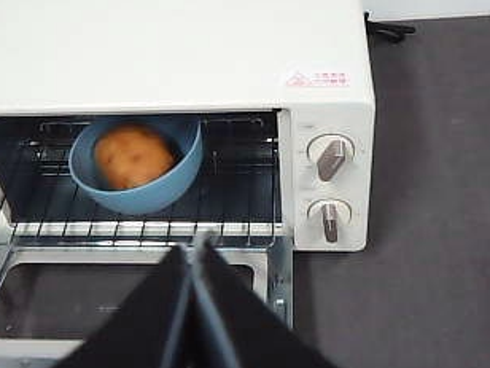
Question: Can you estimate how far the bowl at (139,206) is from the oven at (167,29) (millimetres)? Leave out the unit.
Answer: 156

Question: width check, the orange-brown potato vs 46 mm: is it wider
(yes/no)
Answer: yes

Question: How far off is the orange-brown potato from whoever took this picture (millimetres)? Leave out the unit.
Answer: 602

